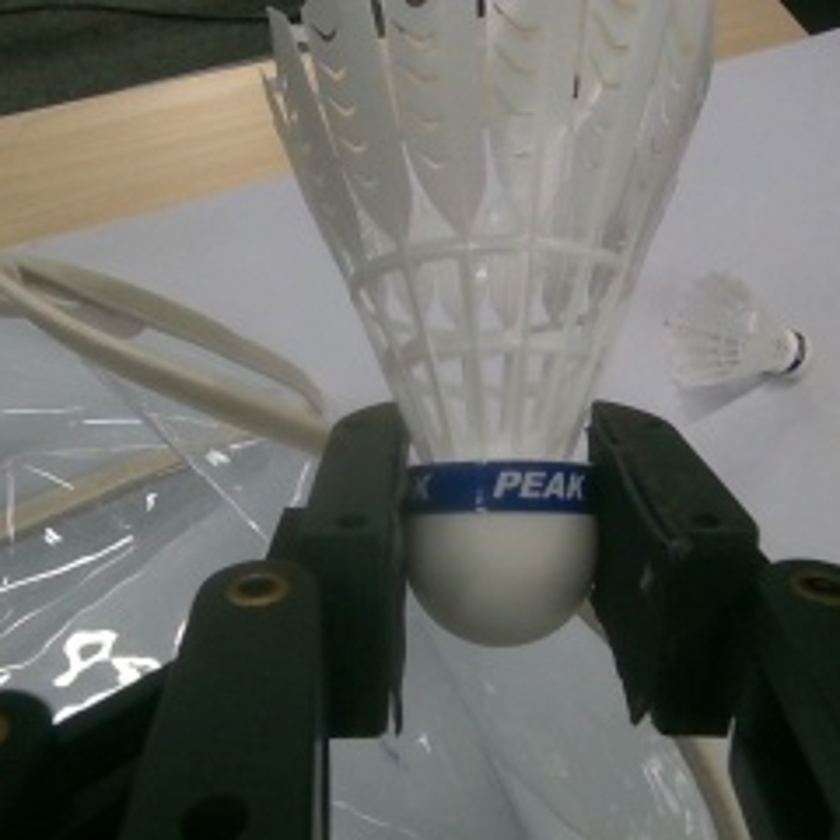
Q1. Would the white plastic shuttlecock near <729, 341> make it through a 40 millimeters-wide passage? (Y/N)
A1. N

